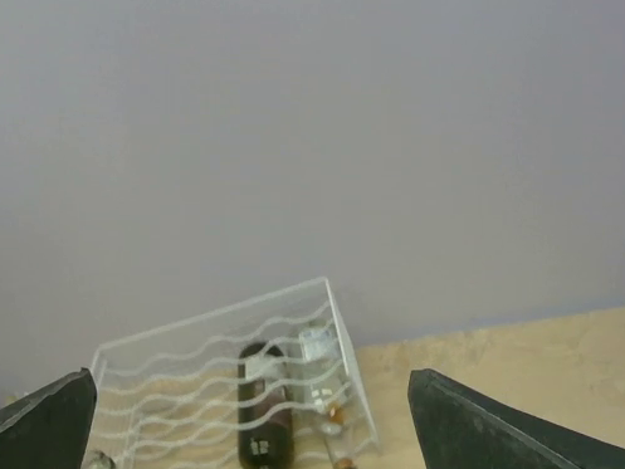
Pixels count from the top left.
Operator: What is the range offset of the spot at pixel (73, 340) behind the spot at pixel (488, 258)?
A. 31.0 cm B. 16.0 cm
Robot: B.
Operator: Please report the distance between the lens and the spot at pixel (624, 366).
A. 71.1 cm B. 125.8 cm
Robot: A.
Operator: Guess how far the spot at pixel (99, 72) is from the lens.
A. 68.4 cm B. 40.2 cm C. 23.6 cm D. 116.5 cm
Robot: A.
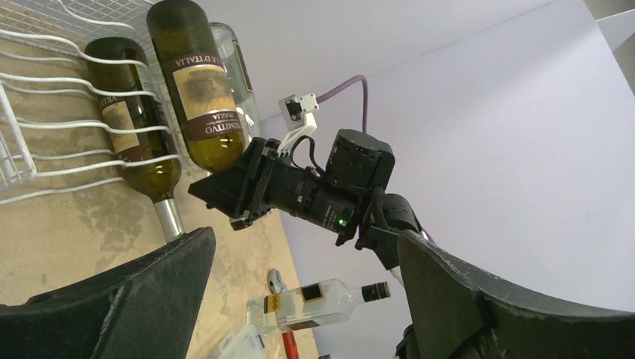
Operator: What is the range offset of the spot at pixel (239, 322) behind the spot at pixel (196, 277)?
A. 190.4 cm B. 24.0 cm C. 95.5 cm D. 47.9 cm
Robot: D.
Operator: Please report the distance between the lens and the spot at pixel (317, 264).
A. 94.4 cm B. 52.7 cm
Robot: A.
Operator: Guess how far the spot at pixel (361, 70) is from the lens.
A. 88.6 cm B. 180.3 cm
Robot: A.
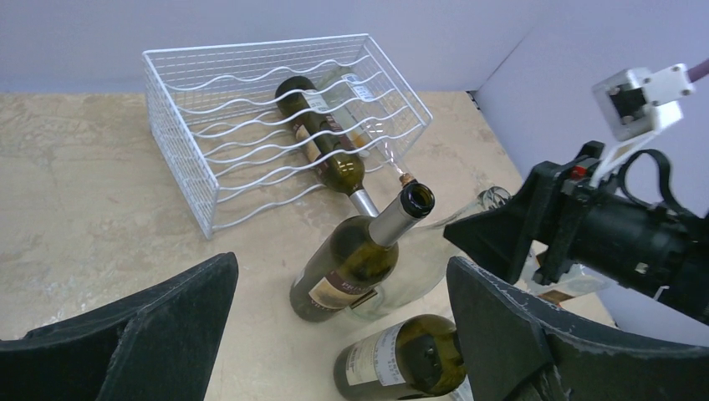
Operator: Please report the distance between the lens and the spot at pixel (591, 276).
A. 106.4 cm B. 49.0 cm
Robot: B.
Operator: Guess how far the spot at pixel (289, 255) is from the lens.
A. 37.2 cm B. 25.9 cm C. 18.1 cm D. 53.2 cm
Robot: D.
